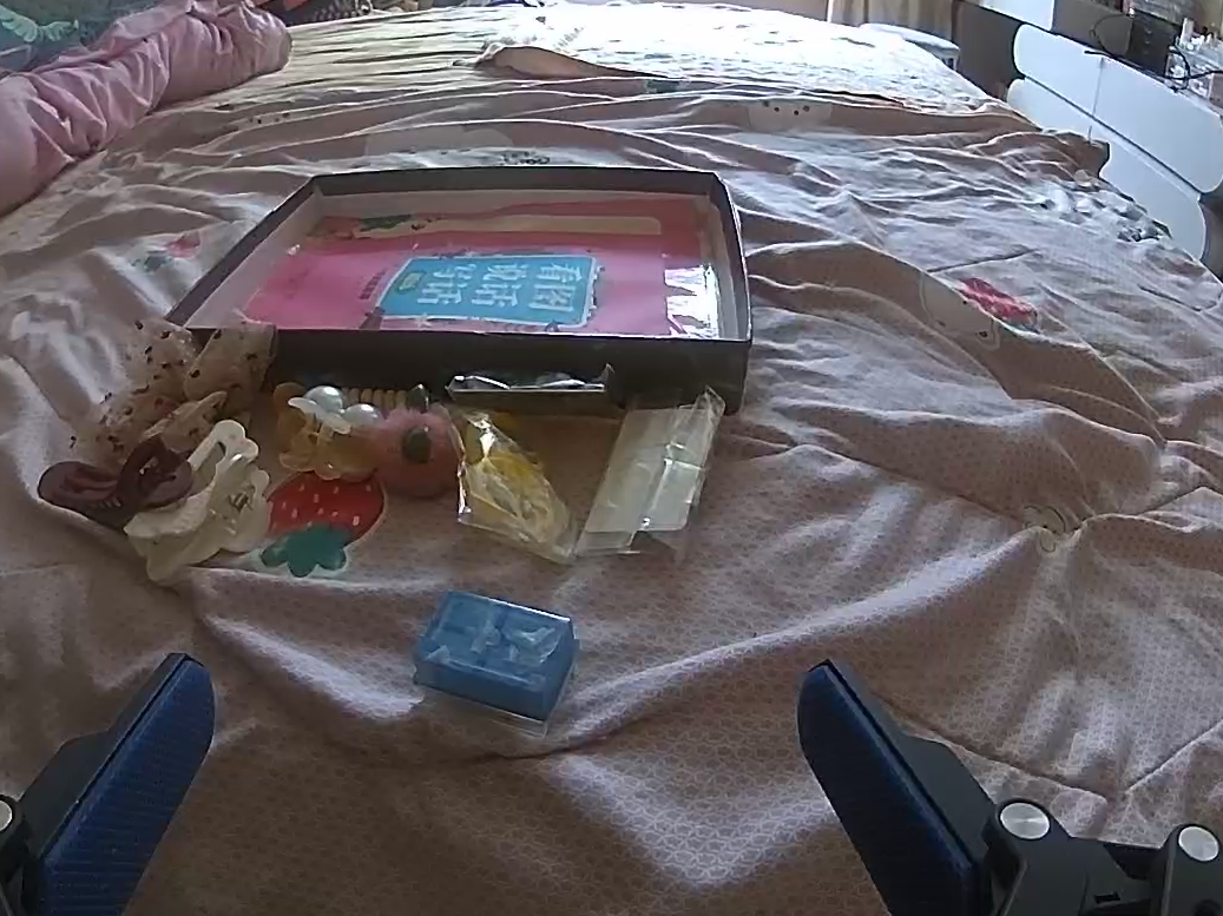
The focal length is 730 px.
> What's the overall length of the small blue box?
1.7 inches
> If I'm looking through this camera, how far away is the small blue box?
8.1 inches
